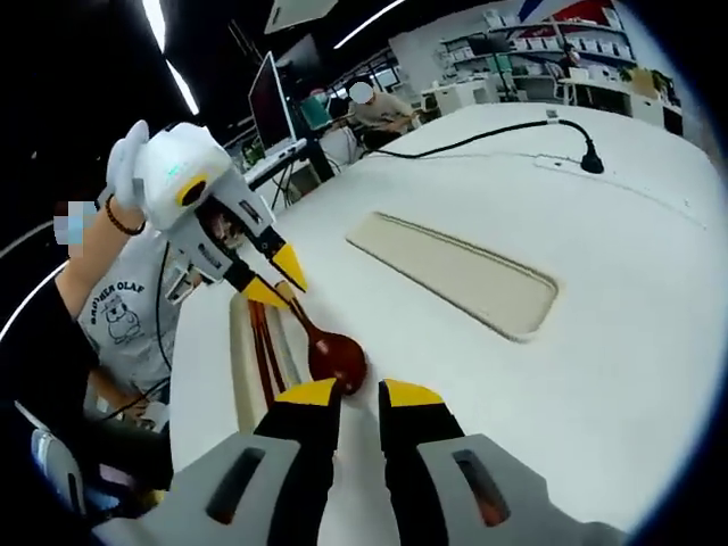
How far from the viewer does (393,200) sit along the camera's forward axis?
0.321 meters

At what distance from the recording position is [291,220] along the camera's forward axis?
45.9 centimetres

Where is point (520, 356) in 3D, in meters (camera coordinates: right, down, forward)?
(0.091, 0.048, 0.110)

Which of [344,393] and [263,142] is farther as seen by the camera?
[263,142]

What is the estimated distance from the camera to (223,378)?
20.4cm

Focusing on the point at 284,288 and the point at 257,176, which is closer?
the point at 284,288

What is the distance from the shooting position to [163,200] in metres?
0.108

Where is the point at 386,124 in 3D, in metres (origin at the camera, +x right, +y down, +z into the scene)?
(0.218, -1.299, 1.810)

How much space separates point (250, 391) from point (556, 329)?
0.773 ft

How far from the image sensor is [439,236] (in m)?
0.219

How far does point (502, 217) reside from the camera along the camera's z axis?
199mm

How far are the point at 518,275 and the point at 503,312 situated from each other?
0.113 ft

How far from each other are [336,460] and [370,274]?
16.1 cm

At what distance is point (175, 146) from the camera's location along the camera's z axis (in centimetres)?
10.0

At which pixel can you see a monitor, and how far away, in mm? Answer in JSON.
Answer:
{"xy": [279, 91], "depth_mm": 384}

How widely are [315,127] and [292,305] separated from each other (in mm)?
1623

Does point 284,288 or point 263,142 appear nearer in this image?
point 284,288

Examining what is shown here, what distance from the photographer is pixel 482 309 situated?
0.474ft
